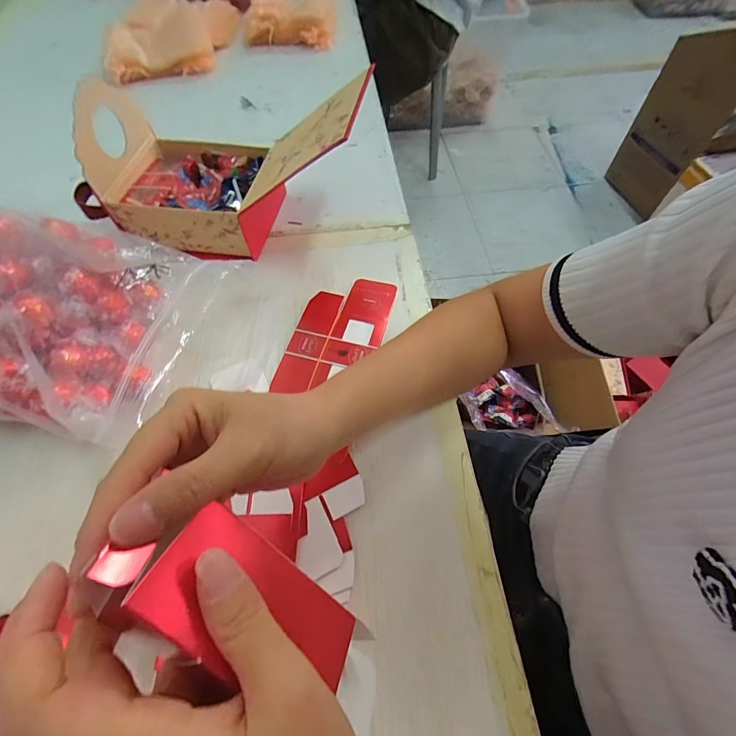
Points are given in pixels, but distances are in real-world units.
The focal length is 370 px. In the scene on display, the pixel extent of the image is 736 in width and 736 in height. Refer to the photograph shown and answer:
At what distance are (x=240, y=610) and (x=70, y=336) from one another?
0.272 metres

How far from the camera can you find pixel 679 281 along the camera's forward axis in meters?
0.197

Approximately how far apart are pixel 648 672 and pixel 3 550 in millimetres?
449

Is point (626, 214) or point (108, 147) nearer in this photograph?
point (108, 147)

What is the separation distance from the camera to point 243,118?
1.834 feet

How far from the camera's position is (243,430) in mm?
161

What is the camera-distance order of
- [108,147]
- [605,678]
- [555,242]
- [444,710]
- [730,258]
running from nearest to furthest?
1. [730,258]
2. [444,710]
3. [605,678]
4. [108,147]
5. [555,242]

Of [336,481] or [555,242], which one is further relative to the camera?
[555,242]

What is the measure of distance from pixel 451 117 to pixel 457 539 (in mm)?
1985

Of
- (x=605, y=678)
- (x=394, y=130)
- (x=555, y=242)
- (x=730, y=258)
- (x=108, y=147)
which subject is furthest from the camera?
(x=394, y=130)

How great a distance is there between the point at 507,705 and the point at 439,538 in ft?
0.316

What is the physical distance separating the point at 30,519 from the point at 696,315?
18.04 inches

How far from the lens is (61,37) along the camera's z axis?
615 millimetres

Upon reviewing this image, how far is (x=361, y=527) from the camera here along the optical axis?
267 mm

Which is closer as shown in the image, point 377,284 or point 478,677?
point 478,677

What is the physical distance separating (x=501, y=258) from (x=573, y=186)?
1.752 feet

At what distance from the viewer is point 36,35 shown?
61.5 cm

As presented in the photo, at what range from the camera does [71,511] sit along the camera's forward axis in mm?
281

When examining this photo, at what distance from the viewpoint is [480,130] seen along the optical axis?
176.1 cm

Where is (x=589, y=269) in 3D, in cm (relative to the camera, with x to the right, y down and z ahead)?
(14.5, -6.5, 24.4)

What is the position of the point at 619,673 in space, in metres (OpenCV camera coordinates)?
(0.170, 0.206, 0.251)

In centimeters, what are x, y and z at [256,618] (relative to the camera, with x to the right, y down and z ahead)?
(-3.9, 8.7, 12.9)

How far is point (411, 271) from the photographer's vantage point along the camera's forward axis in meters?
0.388
